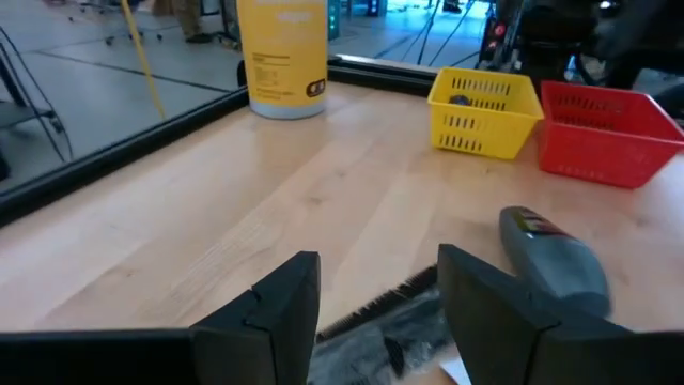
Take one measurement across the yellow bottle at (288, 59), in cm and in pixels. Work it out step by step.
Actual span ≈ 10.1 cm
Opposite edges: (245, 59), (326, 59)
Apparent span = 326 - 245 = 81 px
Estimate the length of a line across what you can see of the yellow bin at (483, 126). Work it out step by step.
Actual span ≈ 10.3 cm
Opposite edges: (431, 107), (539, 120)
Apparent span = √((539 - 431)² + (120 - 107)²) = 109 px
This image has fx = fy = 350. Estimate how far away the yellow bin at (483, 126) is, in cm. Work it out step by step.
Depth = focal length · actual span / apparent span = 350 · 10.3 / 109 = 33.1 cm
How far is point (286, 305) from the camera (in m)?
0.068
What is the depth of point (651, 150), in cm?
29.7
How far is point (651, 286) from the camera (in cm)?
23.3
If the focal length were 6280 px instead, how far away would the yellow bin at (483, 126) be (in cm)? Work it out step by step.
Depth = focal length · actual span / apparent span = 6280 · 10.3 / 109 = 593.4 cm
